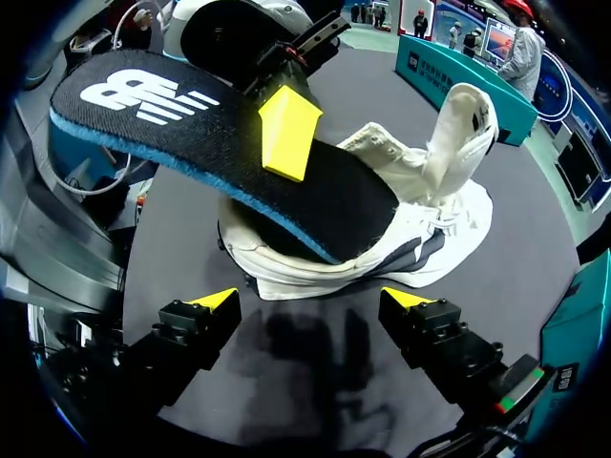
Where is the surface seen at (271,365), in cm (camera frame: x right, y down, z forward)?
(-3.6, 13.6, 15.0)

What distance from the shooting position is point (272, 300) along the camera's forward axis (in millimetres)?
179

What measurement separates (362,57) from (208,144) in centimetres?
79.8

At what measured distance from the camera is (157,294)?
0.184m

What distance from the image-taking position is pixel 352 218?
4.20 inches

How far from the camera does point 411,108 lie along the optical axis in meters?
0.351

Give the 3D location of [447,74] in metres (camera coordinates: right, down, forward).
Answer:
(0.297, -0.314, 0.275)

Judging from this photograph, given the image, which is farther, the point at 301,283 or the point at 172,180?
the point at 172,180

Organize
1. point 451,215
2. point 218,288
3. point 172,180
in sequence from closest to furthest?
1. point 451,215
2. point 218,288
3. point 172,180

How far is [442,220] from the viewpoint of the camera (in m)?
0.128

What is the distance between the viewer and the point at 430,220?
0.125 meters

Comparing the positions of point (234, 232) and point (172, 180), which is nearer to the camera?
point (234, 232)

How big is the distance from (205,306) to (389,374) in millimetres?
174

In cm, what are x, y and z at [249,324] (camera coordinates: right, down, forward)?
(-5.8, 10.2, 17.1)

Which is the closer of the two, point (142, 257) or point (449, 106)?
point (449, 106)

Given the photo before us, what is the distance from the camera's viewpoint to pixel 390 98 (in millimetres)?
369

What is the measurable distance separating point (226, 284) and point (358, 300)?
13.4 cm

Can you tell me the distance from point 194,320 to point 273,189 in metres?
0.060

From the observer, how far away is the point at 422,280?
16.9 centimetres

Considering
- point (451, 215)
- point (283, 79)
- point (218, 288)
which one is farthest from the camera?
point (218, 288)

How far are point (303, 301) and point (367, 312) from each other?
0.062m

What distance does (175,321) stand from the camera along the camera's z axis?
0.060 m
